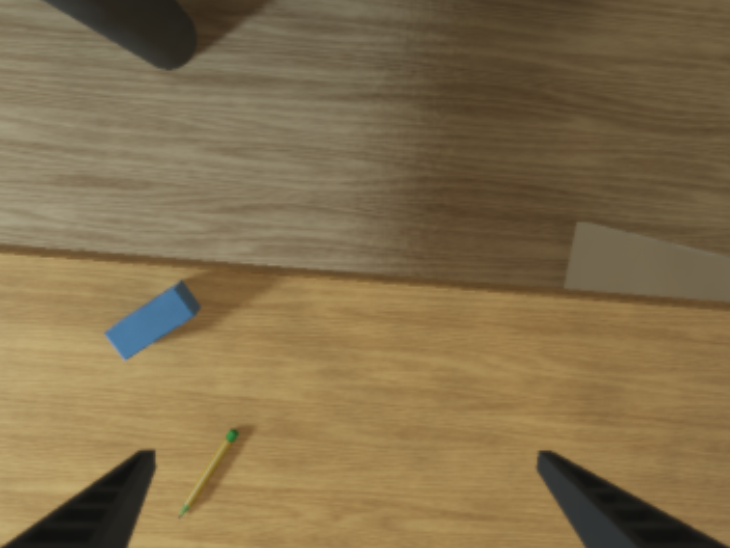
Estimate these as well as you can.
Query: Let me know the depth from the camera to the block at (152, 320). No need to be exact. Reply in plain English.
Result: The camera is 427mm from the block at (152, 320).
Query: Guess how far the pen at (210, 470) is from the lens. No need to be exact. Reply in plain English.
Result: The camera is 471mm from the pen at (210, 470).
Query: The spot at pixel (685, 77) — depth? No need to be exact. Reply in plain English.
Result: Maybe 1108mm.
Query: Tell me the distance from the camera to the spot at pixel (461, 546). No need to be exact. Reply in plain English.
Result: That's 510mm.
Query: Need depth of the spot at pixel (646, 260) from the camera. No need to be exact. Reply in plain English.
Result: Estimated at 901mm.
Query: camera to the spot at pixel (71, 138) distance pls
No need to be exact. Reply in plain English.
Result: 1029mm or so.
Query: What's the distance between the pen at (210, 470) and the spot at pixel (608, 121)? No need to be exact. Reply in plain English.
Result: Estimated: 887mm.
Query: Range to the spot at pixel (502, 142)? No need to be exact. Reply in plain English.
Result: Around 1097mm.
